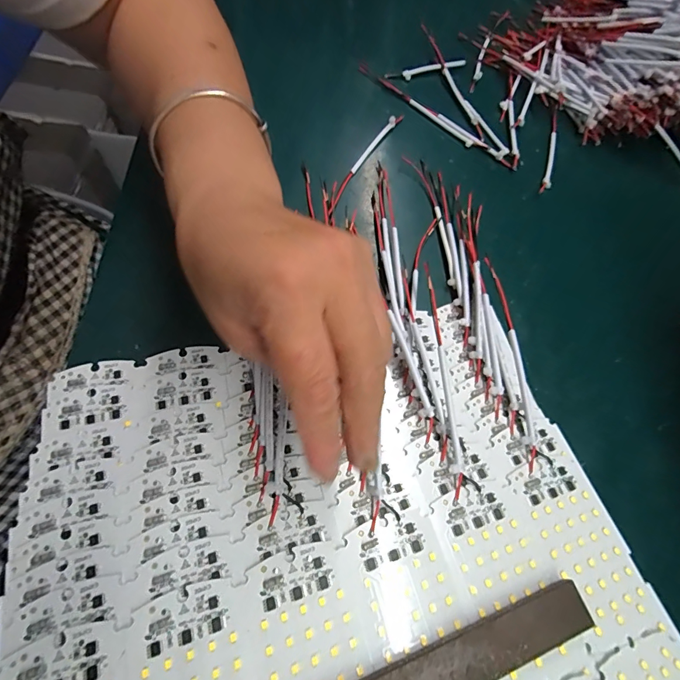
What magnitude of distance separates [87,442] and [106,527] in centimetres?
4.9

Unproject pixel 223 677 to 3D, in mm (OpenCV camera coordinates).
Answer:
(-50, 145, 175)

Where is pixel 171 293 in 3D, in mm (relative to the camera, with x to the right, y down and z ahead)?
(-114, -32, 273)

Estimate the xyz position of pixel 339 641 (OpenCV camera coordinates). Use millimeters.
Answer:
(0, 138, 183)

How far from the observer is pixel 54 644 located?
0.581 feet

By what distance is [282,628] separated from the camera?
18.4 centimetres

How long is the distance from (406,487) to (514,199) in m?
0.277

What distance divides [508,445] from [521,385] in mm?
39

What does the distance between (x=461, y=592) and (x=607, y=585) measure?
3.14 inches

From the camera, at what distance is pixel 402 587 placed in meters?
0.196

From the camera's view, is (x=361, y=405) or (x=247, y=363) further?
(x=247, y=363)

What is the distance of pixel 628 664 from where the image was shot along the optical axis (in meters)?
0.187

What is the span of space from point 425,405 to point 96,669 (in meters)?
0.196

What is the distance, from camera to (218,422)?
0.780 ft

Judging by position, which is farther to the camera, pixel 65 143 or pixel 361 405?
pixel 65 143

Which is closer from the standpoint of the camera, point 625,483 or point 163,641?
point 163,641

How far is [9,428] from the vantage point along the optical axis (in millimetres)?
276

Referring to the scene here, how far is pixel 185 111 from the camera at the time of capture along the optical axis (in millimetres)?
202

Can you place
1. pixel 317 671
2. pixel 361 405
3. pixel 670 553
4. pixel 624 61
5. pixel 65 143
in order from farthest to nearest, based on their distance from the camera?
1. pixel 65 143
2. pixel 624 61
3. pixel 670 553
4. pixel 317 671
5. pixel 361 405

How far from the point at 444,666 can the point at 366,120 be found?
40.3 centimetres

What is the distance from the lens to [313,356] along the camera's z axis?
0.461 ft

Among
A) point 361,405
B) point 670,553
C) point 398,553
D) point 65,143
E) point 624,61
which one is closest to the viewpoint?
point 361,405

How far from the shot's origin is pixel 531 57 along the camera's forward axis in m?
0.415
